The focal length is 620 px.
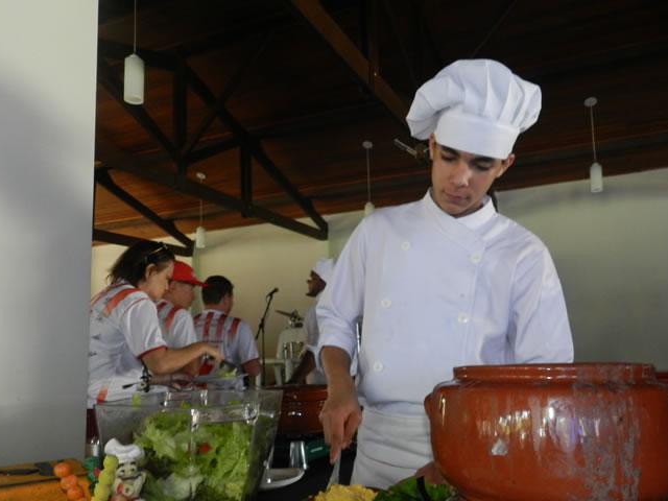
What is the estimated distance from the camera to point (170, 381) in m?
2.90

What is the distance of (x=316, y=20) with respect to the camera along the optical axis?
420 cm

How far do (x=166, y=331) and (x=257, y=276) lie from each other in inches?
255

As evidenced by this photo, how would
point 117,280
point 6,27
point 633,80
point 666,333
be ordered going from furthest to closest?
point 666,333
point 633,80
point 117,280
point 6,27

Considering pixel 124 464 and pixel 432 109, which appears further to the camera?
pixel 432 109

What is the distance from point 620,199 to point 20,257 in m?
8.04

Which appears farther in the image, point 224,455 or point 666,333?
point 666,333

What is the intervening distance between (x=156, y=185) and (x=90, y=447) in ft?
27.0

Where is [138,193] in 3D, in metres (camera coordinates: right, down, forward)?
(-2.99, -0.87, 9.52)

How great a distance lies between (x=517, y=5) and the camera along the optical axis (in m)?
5.66

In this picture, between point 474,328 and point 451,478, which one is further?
point 474,328

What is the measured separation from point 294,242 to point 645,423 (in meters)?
9.77

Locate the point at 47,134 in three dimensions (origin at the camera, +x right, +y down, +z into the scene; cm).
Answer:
(-62, -25, 136)

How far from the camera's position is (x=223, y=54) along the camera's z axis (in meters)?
6.64

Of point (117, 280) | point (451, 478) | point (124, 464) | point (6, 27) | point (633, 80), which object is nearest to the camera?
point (451, 478)

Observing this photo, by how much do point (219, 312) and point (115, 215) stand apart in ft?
19.6

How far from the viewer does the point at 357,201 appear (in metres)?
9.46

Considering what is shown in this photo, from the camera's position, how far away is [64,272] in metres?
1.37

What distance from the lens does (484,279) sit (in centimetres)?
133

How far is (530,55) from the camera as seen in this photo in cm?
627

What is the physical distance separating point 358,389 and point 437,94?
0.69 meters

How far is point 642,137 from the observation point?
268 inches

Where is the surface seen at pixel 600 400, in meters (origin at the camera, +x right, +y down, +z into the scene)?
(0.21, 0.12, 0.48)
